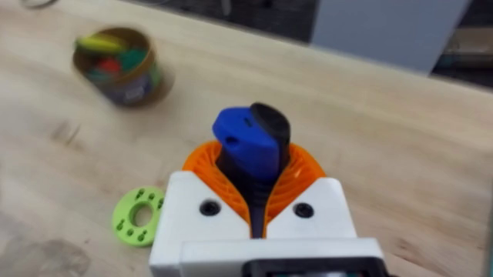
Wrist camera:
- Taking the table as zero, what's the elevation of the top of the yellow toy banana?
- It reaches 110 mm.
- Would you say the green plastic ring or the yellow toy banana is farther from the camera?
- I think the yellow toy banana.
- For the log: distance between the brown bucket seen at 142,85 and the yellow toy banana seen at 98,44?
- 104 mm
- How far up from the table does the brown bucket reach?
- It's 90 mm tall.
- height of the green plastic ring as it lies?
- It's 24 mm tall.
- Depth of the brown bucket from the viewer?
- Approximately 515 mm.
